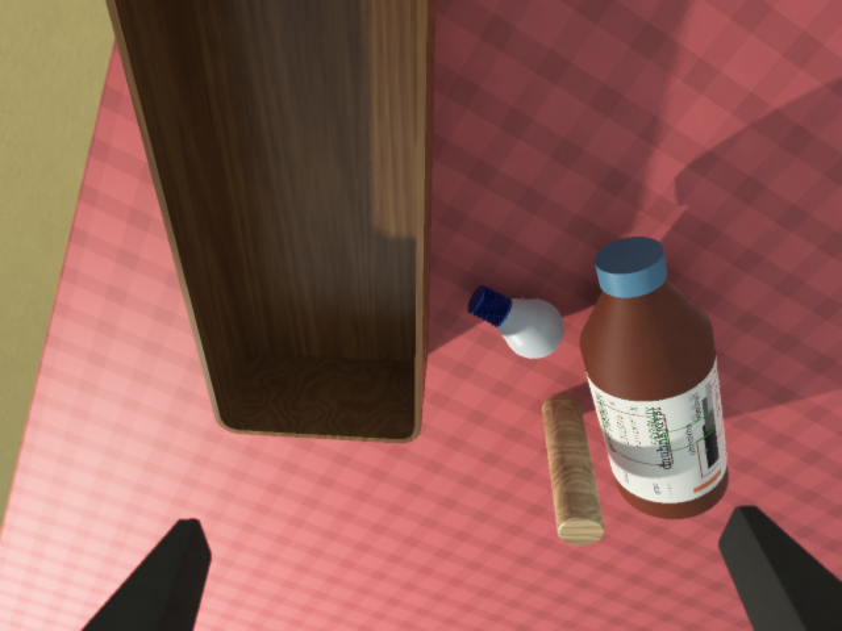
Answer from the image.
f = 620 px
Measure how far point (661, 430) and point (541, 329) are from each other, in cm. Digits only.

7.5

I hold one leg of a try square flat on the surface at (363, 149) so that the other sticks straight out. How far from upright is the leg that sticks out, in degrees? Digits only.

0

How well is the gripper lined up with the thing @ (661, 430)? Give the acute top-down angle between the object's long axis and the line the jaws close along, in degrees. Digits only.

71

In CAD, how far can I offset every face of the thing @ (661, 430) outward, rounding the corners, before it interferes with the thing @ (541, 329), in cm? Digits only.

0.8

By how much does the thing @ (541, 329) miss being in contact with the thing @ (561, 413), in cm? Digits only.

4.8

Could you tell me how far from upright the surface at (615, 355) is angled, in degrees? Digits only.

42

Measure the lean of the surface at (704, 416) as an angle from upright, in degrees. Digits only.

53

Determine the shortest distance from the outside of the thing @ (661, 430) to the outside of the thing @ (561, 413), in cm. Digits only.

0.9

